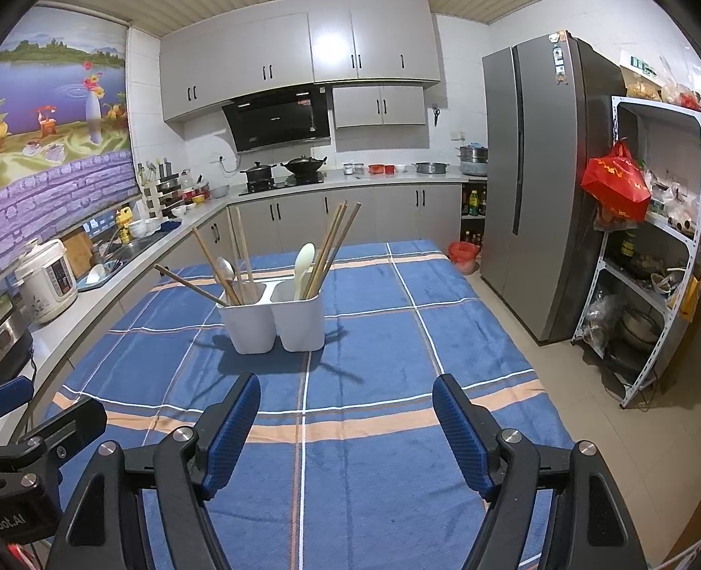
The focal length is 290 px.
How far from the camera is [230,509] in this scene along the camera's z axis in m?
0.203

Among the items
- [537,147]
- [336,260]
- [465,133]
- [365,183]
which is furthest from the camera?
[465,133]

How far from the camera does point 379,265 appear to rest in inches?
26.21

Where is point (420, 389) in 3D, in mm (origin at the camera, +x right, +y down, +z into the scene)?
(89, 131, 337)

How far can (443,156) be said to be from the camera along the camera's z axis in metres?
2.575

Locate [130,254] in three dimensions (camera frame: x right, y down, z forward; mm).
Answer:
(-1129, -173, 1152)

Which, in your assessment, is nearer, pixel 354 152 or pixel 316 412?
pixel 316 412

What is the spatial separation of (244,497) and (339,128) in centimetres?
274.9

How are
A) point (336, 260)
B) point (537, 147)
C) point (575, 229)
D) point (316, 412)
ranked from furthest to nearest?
point (537, 147), point (575, 229), point (336, 260), point (316, 412)

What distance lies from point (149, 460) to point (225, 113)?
2711 millimetres

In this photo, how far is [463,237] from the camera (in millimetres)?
2490

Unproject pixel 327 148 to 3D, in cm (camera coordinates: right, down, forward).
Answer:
(-21.1, -129.0, 248.7)

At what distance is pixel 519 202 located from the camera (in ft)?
4.861

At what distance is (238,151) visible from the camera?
7.720 ft

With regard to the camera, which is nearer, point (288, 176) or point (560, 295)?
point (560, 295)

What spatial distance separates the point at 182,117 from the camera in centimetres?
198.7

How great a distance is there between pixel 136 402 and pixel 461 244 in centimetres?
242.9

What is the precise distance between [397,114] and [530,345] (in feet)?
6.749

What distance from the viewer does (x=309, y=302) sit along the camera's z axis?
0.378 m

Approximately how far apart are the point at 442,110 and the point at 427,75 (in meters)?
0.525

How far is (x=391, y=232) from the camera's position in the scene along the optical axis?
93.28 inches

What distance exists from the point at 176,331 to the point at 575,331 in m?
1.911

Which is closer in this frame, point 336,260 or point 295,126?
point 336,260
